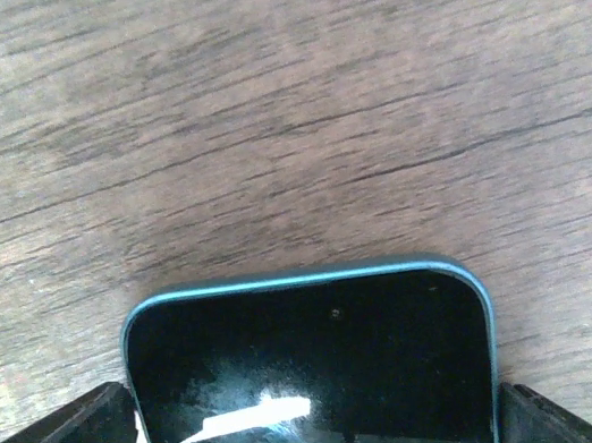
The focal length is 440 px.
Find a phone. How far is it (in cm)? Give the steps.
Location: (327, 393)
Edge pixels: (134, 397), (497, 388)
Apparent size = √((497 − 134)² + (397 − 388)²) = 363 px
True size ≈ 7.3 cm
Depth = focal length × true size / apparent size = 440 × 7.3 / 363 = 8.8 cm
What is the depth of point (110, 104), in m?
0.083
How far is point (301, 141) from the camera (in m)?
0.084
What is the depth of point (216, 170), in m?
0.086
